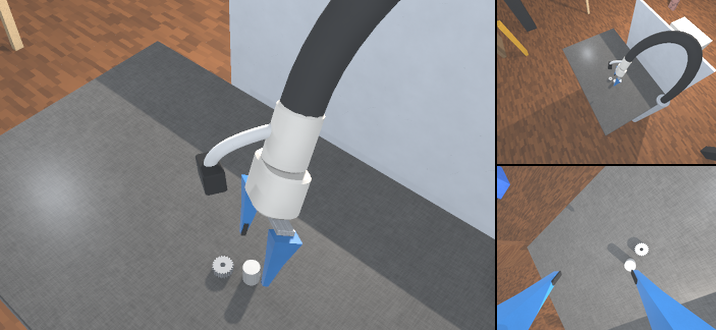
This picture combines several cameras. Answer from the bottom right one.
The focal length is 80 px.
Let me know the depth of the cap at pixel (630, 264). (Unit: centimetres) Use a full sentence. The distance from the camera to the cap at pixel (630, 264) is 17.0 cm.
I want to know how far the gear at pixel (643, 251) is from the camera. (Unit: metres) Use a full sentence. Relative to the camera, the gear at pixel (643, 251) sits at a depth of 0.177 m.
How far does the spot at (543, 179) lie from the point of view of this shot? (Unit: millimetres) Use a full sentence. The spot at (543, 179) lies at roughly 1523 mm from the camera.
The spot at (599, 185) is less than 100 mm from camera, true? no
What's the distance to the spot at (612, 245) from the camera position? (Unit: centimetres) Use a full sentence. The depth of the spot at (612, 245) is 21.0 cm.
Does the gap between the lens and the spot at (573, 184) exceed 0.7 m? yes
